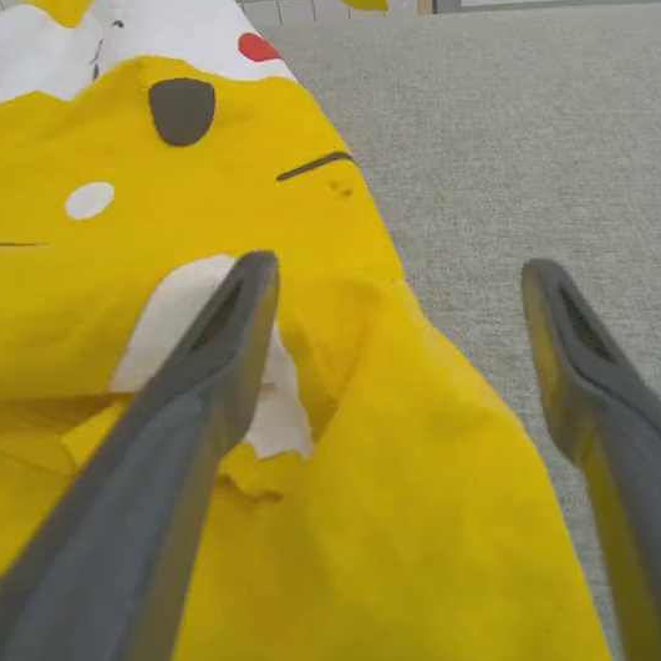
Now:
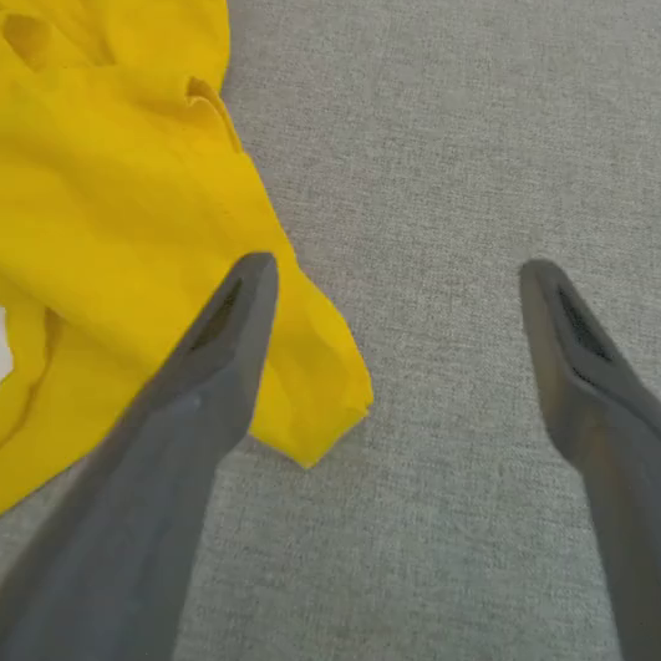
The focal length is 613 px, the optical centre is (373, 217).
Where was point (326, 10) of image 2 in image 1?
hidden
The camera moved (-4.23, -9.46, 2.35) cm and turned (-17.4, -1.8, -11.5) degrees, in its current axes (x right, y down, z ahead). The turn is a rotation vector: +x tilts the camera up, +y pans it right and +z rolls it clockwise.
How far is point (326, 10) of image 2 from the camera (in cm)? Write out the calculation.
In image 1: hidden, so can't triangulate
Depth by eye ≈ 24.9 cm
